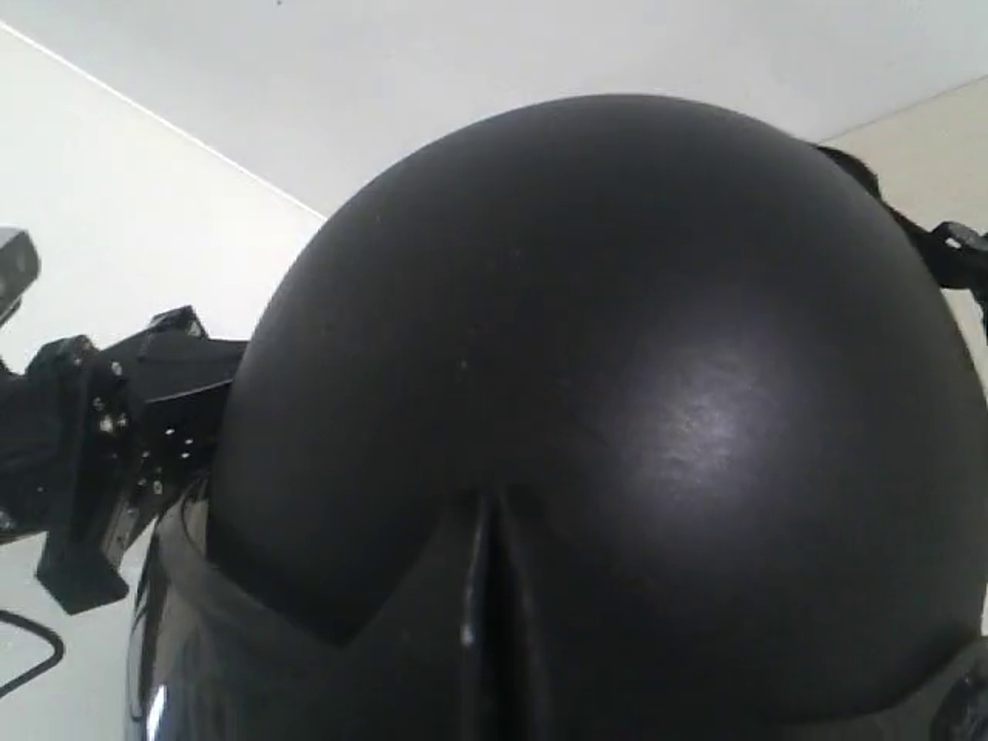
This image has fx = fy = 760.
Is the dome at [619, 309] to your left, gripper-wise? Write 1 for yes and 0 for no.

0

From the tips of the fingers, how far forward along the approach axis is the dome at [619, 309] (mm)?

about 5 millimetres

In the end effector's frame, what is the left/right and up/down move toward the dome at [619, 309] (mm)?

right by 19 millimetres; up by 37 millimetres

